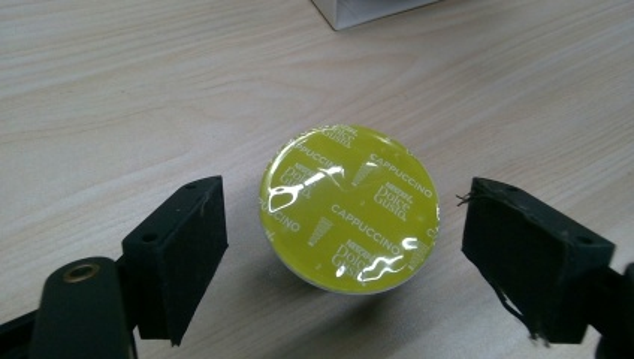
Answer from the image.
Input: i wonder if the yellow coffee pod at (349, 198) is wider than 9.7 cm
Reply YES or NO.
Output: NO.
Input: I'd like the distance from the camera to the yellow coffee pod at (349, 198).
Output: 9.6 cm.
